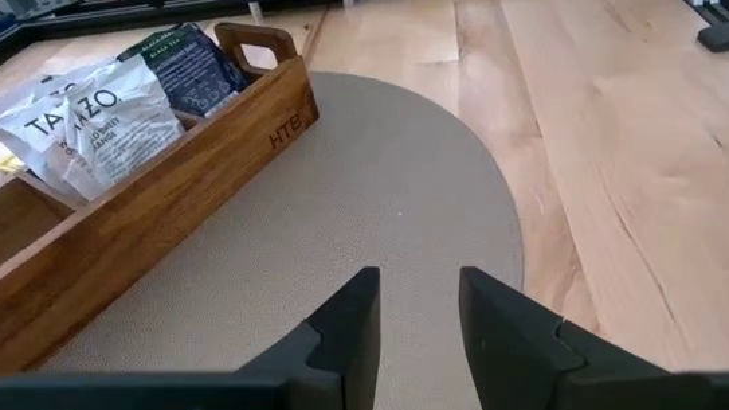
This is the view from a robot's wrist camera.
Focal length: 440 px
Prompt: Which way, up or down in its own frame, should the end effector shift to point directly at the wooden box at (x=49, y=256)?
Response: down

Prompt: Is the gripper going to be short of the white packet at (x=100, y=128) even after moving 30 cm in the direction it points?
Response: no

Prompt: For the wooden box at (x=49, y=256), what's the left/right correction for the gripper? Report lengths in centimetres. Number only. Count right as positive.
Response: -15.3

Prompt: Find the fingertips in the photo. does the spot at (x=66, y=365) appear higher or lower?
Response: lower

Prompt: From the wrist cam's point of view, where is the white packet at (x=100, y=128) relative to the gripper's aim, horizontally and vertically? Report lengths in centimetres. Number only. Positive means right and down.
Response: [-15.3, -2.2]

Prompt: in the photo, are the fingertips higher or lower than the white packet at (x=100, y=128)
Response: lower

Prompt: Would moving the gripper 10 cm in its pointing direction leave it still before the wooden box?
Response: no

